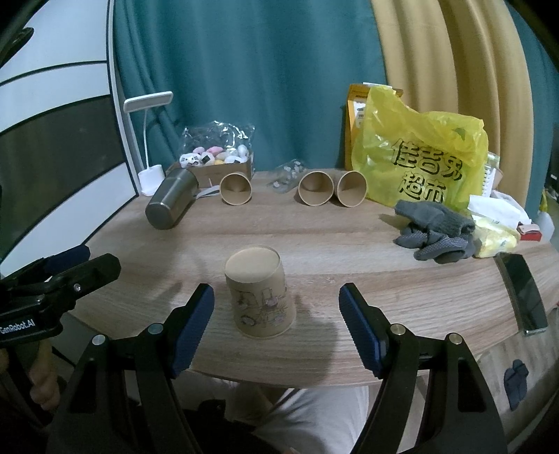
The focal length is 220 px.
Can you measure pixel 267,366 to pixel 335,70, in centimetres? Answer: 64.2
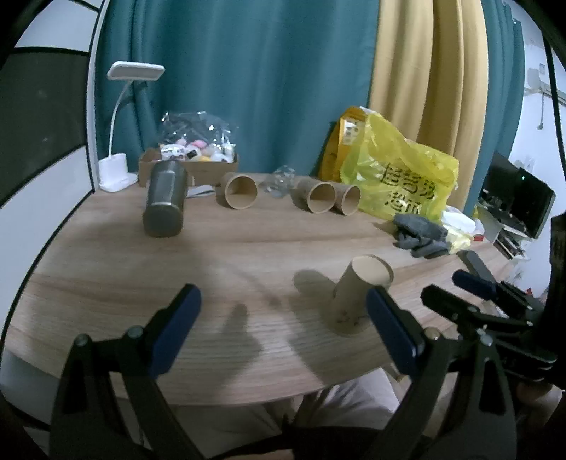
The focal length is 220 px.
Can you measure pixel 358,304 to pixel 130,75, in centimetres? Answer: 57.5
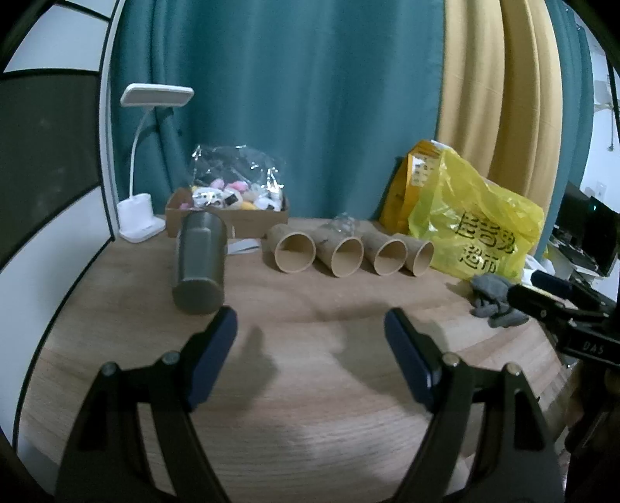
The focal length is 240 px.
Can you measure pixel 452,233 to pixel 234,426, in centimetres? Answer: 50.9
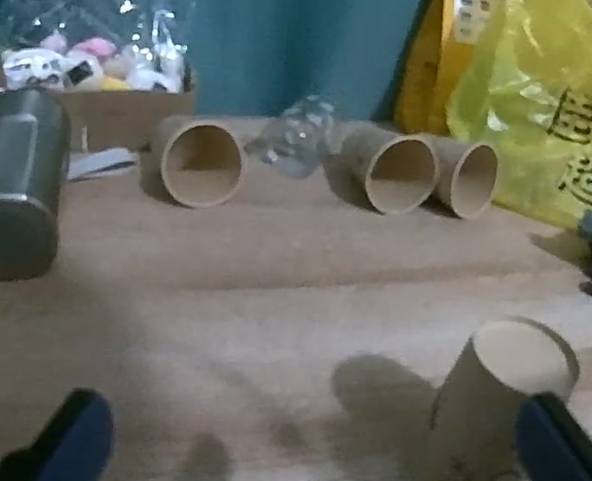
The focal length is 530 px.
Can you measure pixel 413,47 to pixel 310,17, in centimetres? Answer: 13.2
